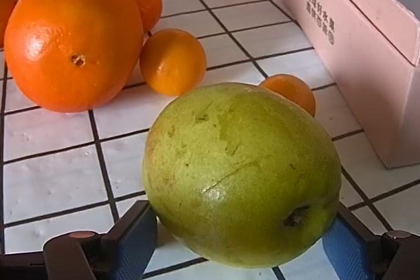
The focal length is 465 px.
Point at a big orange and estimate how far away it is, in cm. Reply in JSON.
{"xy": [73, 39], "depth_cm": 18.2}
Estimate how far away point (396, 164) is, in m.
0.189
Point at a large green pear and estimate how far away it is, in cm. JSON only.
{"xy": [240, 175], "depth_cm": 11.3}
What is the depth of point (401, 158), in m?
0.187
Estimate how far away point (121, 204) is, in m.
0.175
